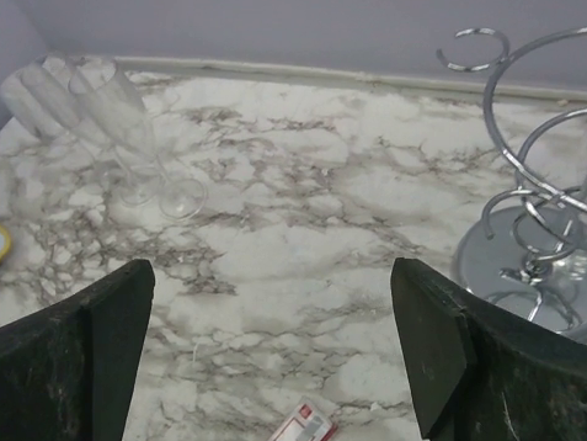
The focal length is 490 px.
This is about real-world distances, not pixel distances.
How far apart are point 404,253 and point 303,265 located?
0.362 ft

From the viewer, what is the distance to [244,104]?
2.319 feet

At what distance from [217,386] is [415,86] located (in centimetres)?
45.1

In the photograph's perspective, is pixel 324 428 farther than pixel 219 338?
No

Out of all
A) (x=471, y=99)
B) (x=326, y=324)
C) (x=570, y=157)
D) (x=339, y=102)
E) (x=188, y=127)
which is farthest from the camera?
(x=188, y=127)

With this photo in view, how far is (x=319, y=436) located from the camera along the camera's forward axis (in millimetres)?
426

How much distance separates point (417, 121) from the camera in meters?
0.61

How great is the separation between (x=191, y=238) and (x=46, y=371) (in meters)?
0.52

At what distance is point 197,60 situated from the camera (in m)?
0.79

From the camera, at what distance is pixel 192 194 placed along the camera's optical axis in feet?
2.08

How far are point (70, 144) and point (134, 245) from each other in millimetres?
254

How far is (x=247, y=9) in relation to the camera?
67.2 cm

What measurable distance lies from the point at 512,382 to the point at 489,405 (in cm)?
1.1

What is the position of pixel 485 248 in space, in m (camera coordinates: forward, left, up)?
(0.479, -0.190, -0.027)

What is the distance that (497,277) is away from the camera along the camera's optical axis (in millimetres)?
461

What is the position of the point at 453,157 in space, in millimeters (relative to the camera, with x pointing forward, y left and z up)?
(568, -189, 75)

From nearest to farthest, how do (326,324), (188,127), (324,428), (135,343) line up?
(135,343) → (324,428) → (326,324) → (188,127)

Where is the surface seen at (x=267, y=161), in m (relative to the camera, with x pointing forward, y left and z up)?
(0.635, 0.034, 0.077)

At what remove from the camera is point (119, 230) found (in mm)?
630

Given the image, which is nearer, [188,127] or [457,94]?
[457,94]

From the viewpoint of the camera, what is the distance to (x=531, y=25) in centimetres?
54.0

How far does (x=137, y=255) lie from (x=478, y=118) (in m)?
0.45
